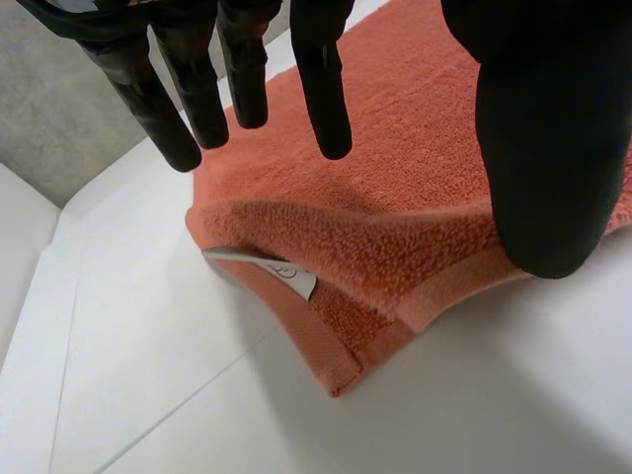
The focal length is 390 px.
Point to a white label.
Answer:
(280, 275)

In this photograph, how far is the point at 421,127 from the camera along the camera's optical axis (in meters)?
0.230

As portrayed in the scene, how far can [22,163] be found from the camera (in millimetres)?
561

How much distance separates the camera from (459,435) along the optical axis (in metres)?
0.119

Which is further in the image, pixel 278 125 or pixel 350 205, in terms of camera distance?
pixel 278 125

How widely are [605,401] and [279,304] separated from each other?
0.415 ft

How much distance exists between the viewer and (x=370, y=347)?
149mm

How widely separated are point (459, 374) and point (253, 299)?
4.63 inches

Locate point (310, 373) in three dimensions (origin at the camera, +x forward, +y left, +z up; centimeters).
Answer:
(16.2, 0.3, -5.6)

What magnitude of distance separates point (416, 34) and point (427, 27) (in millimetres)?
10

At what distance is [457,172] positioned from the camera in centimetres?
19.1

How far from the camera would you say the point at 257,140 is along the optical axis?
13.31 inches

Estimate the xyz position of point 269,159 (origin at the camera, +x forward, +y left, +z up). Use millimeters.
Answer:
(300, 37, 62)

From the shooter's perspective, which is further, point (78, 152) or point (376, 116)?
point (78, 152)

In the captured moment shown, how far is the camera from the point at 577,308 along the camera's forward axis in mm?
126

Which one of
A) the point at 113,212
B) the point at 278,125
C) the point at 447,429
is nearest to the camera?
the point at 447,429

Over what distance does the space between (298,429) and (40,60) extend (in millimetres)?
610

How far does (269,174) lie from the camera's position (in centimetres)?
28.3
